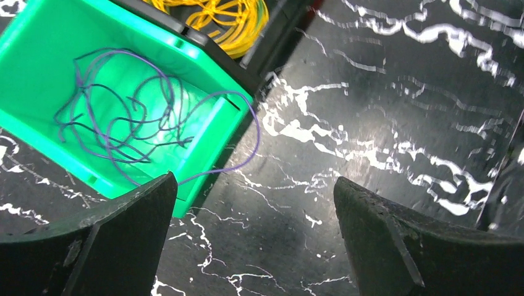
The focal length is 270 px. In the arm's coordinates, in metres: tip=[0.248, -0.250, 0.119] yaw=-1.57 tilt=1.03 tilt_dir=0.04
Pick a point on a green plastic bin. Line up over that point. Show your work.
Green plastic bin: pixel (60, 29)
Spot straight below the gripper: (260, 186)
Error right in the image ≈ -0.167 m
Error up in the image ≈ 0.130 m
Image right, in the arm's axes = (cos(yaw), sin(yaw)) = (cos(-1.57), sin(-1.57)) = (0.001, -1.000)
Image up, in the arm's axes = (-sin(yaw), cos(yaw)) = (1.000, 0.001)
Move = error right × image right + error up × image up = -0.167 × (0.001, -1.000) + 0.130 × (1.000, 0.001) = (0.130, 0.167) m
New position = tip + move = (0.248, -0.250) + (0.130, 0.167) = (0.378, -0.083) m
Distance to move = √(0.130² + 0.167²) = 0.212 m
Lined up to begin with (within 0.02 m)? 0.212 ≥ 0.02, so no
